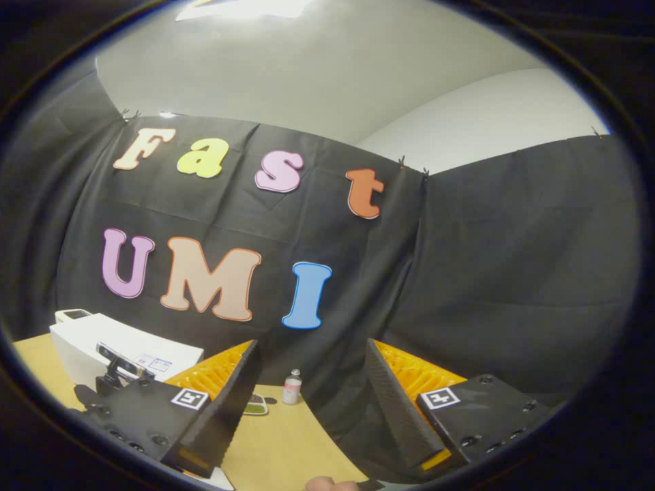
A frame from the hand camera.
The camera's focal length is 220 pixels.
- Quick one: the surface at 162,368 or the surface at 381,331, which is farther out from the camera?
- The surface at 381,331, I'd say.
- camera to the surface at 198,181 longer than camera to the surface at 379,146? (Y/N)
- N
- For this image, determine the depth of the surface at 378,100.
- It's about 1.613 m away.
